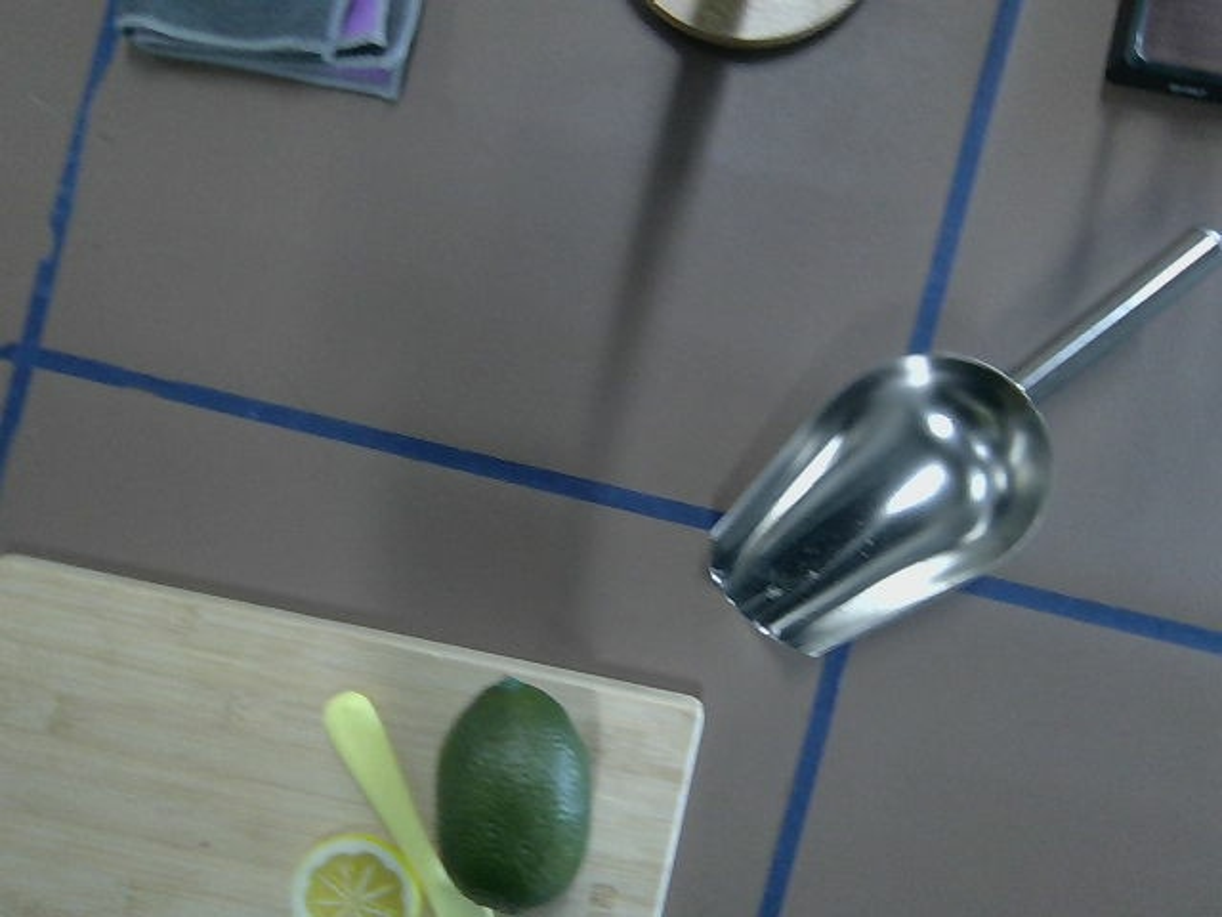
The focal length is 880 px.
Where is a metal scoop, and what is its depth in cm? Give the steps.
Pixel: (888, 495)
Edge pixels: (920, 354), (1045, 499)
Apparent size = √((1045 − 920)² + (499 − 354)²) = 191 px
Actual size ≈ 7.7 cm
Depth = focal length × actual size / apparent size = 880 × 7.7 / 191 = 35.5 cm
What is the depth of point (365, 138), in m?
0.410
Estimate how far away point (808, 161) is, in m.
0.403
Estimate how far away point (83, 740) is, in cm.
39.8
